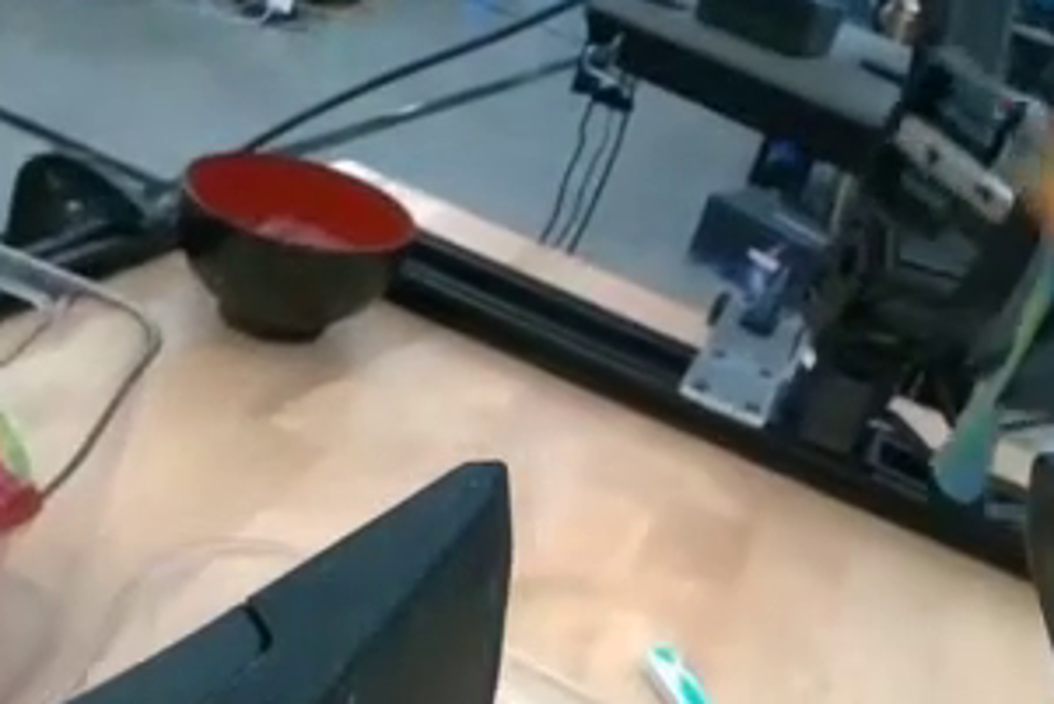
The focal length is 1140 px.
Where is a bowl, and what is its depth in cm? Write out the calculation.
Position in the image: (278, 264)
Opposite edges: (180, 235), (395, 262)
Size in the image = sqrt((395 - 180)**2 + (262 - 235)**2) = 217 px
True size ~ 10.0 cm
Distance from the camera = focal length * true size / size in the image = 1140 * 10.0 / 217 = 52.5 cm
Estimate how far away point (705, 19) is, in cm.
103.6
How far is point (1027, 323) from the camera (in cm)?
30.0
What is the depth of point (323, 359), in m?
0.562
